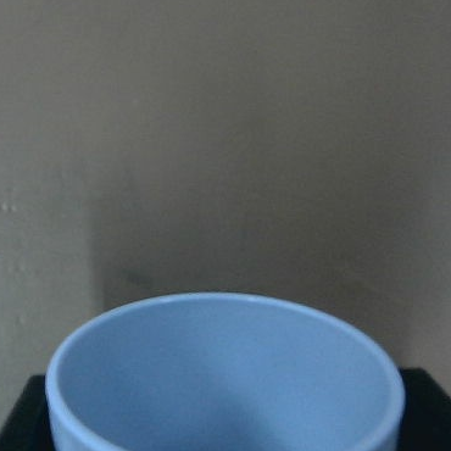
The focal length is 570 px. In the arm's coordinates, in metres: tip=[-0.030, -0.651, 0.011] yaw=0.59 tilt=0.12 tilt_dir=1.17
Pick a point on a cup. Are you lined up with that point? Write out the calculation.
Cup: pixel (205, 380)
Spot straight below the gripper: (223, 386)
Gap right in the image ~ -0.006 m
Gap up in the image ~ 0.003 m
Image right, in the arm's axes = (cos(yaw), sin(yaw)) = (cos(0.59), sin(0.59)) = (0.831, 0.556)
Image up, in the arm's axes = (-sin(yaw), cos(yaw)) = (-0.556, 0.831)
Move = gap right * image right + gap up * image up = -0.006 * (0.831, 0.556) + 0.003 * (-0.556, 0.831) = (-0.007, -0.001) m
New position = tip + move = (-0.030, -0.651) + (-0.007, -0.001) = (-0.037, -0.652) m
Distance to move = sqrt((-0.007)**2 + (-0.001)**2) = 0.007 m
Lined up (within 0.02 m)? 0.007 < 0.02, so yes
